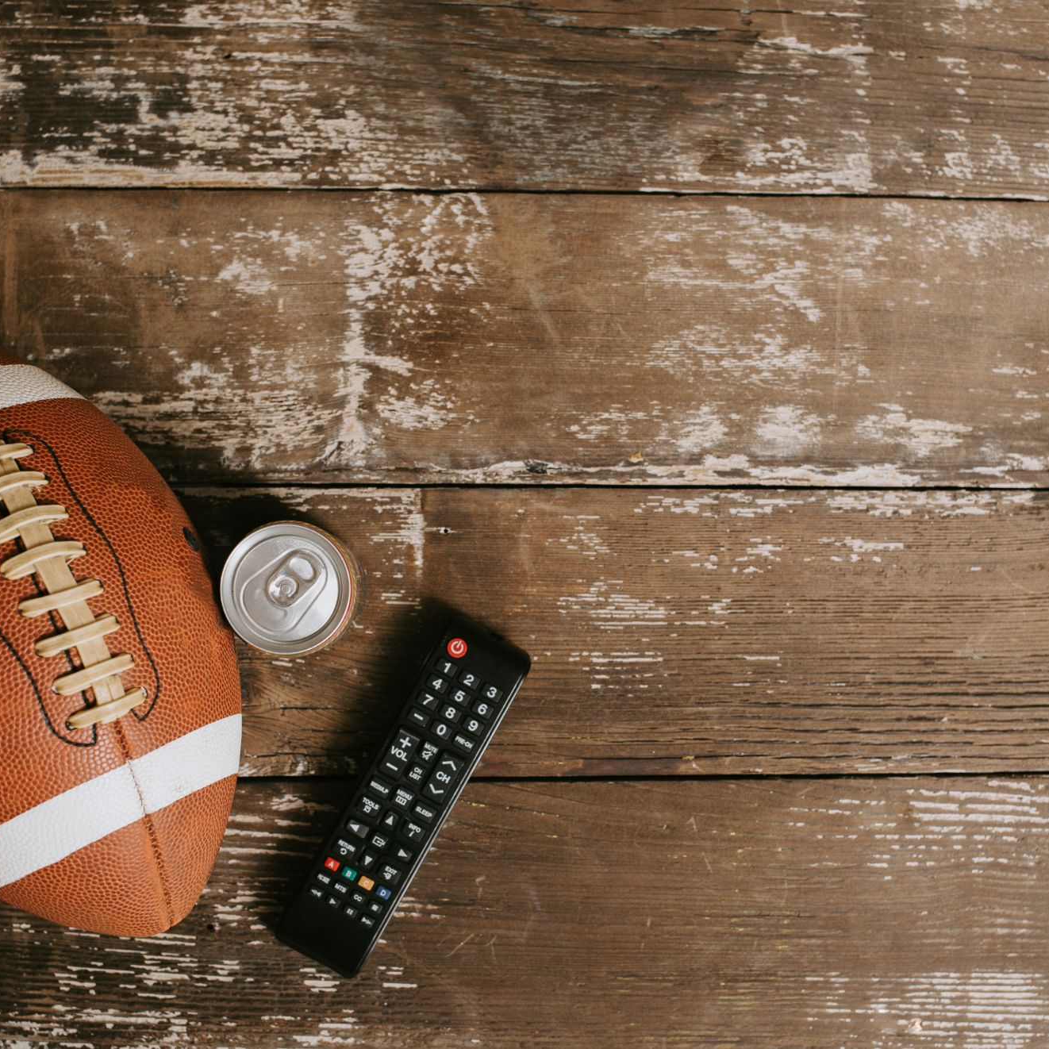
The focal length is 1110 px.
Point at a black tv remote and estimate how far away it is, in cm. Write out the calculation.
Position in the image: (405, 796)
Endpoints: (314, 958), (493, 634)
Size in pixels = sqrt((493 - 314)**2 + (958 - 634)**2) = 370 px
Actual size ~ 17.9 cm
Distance from the camera = focal length * actual size / size in pixels = 1110 * 17.9 / 370 = 53.7 cm
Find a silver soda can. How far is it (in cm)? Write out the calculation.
Position in the image: (288, 588)
Endpoints: (221, 583), (356, 593)
Size in pixels = sqrt((356 - 221)**2 + (593 - 583)**2) = 135 px
Actual size ~ 6.4 cm
Distance from the camera = focal length * actual size / size in pixels = 1110 * 6.4 / 135 = 52.6 cm
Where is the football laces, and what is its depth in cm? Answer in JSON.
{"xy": [51, 582], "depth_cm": 42.6}
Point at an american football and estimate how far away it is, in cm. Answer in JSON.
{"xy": [12, 631], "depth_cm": 42.3}
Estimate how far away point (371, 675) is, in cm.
55.6
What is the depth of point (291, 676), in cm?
55.6
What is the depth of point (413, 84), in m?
0.568
